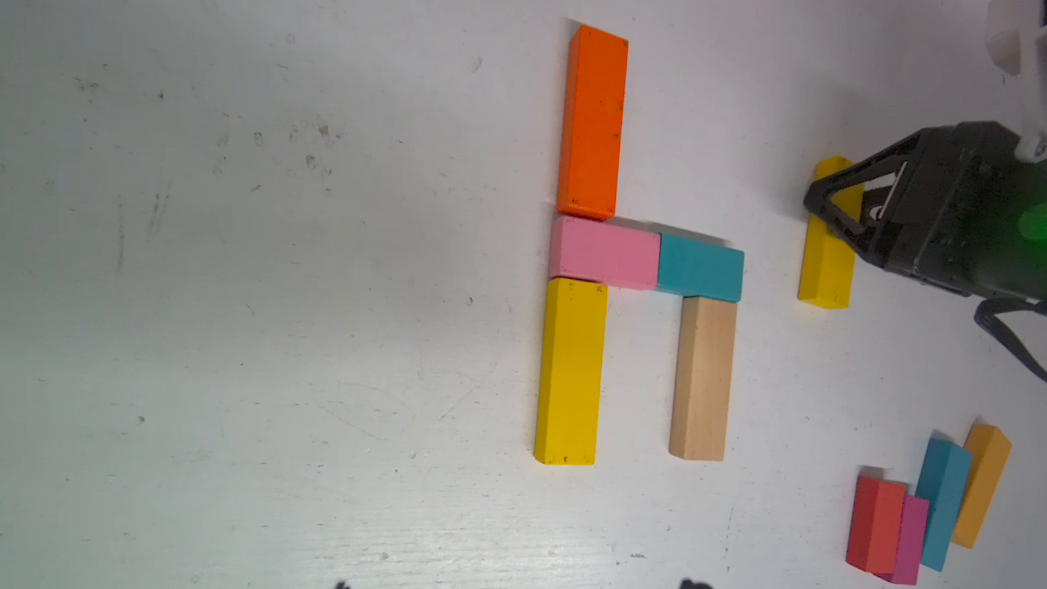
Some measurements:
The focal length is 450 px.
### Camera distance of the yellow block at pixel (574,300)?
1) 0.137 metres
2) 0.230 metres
2) 0.230 metres

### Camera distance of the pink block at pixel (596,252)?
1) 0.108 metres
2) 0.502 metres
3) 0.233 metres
3) 0.233 metres

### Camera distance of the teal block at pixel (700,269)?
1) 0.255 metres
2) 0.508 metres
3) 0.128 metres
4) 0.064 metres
1) 0.255 metres

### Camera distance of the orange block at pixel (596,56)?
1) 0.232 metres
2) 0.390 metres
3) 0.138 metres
1) 0.232 metres

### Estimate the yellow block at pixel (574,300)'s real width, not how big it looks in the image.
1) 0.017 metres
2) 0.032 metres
2) 0.032 metres

